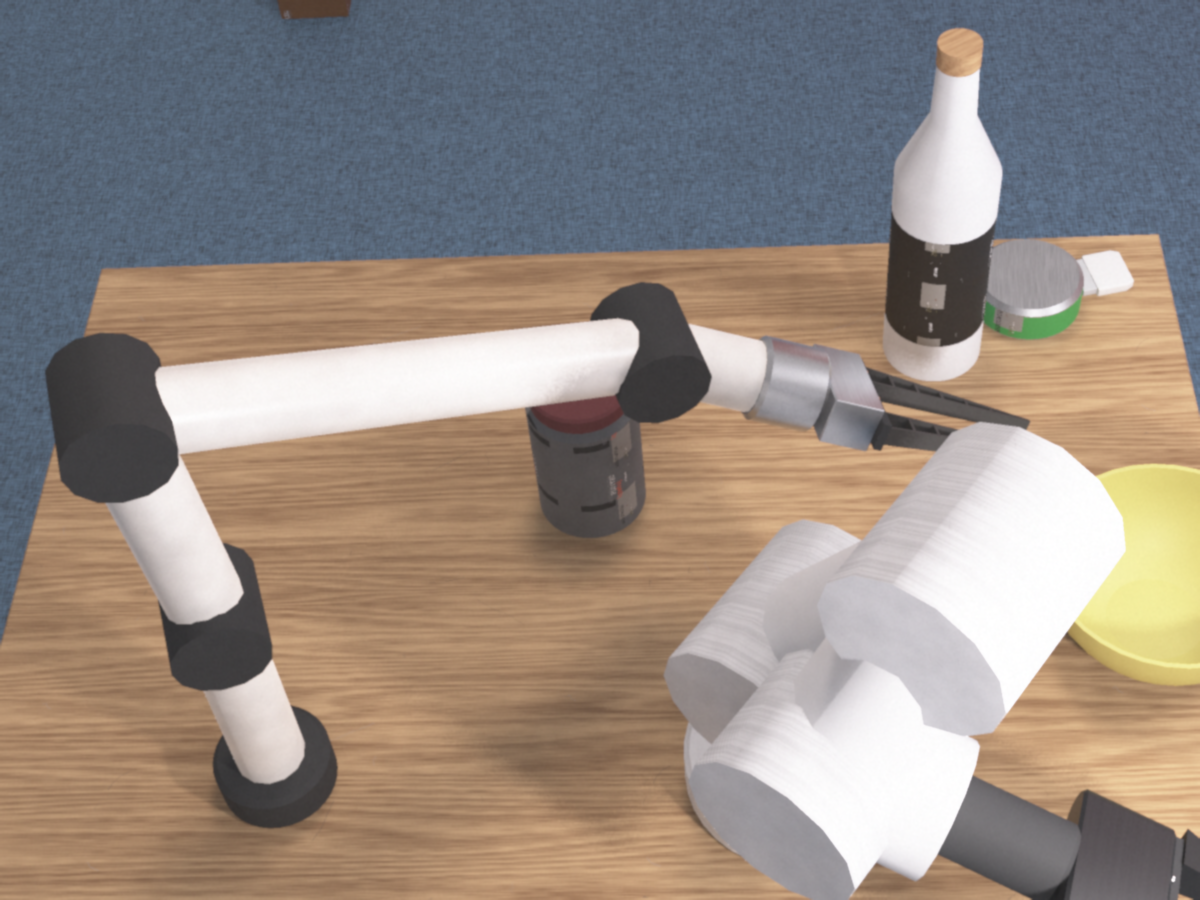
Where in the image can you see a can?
(1032,290)

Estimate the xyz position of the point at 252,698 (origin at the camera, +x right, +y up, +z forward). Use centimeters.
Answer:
(-21.5, -15.4, 116.0)

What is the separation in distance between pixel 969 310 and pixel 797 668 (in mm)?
468

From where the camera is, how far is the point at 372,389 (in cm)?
103.8

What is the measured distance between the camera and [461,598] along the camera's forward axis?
4.466 ft

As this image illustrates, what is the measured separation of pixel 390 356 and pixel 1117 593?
0.572 meters

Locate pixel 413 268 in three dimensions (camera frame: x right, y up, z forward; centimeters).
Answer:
(-15.7, 15.3, 157.7)

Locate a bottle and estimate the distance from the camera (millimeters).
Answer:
(942, 225), 1327 millimeters

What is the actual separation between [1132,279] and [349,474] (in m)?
0.641

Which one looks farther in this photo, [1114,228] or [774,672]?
[1114,228]

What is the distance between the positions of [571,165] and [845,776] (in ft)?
5.583

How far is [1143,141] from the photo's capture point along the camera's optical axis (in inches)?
99.46

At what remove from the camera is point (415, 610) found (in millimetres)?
1357

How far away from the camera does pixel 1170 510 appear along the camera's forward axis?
1.320 metres

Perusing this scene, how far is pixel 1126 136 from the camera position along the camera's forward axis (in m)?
2.535

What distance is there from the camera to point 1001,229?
244.2 centimetres

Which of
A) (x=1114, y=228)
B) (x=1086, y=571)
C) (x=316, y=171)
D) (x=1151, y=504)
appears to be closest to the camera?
(x=1086, y=571)

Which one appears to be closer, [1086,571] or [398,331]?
[1086,571]

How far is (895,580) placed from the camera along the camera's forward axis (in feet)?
2.944
